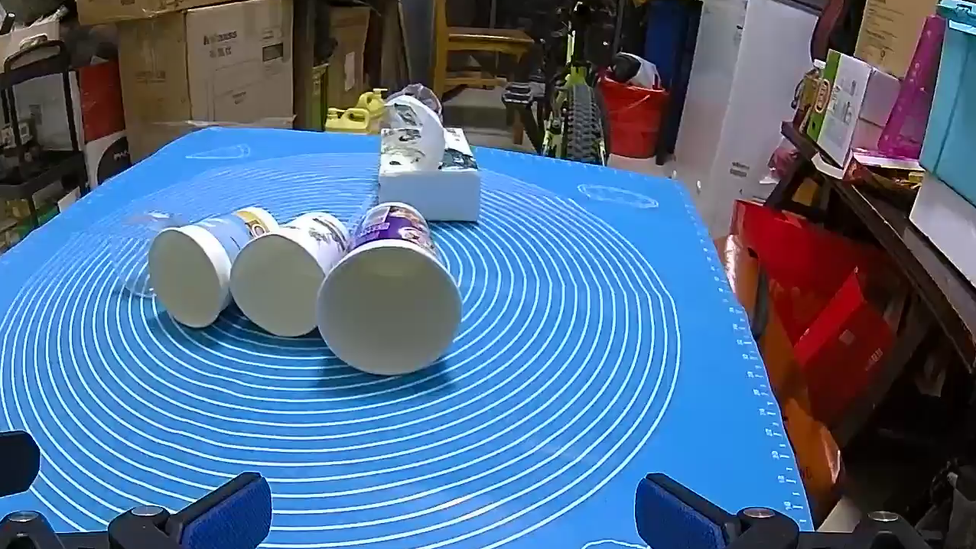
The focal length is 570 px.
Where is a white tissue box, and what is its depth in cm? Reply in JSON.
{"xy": [430, 177], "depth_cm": 47.8}
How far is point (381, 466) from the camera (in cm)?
28.1
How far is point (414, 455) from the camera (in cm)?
28.9
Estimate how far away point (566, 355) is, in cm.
36.4
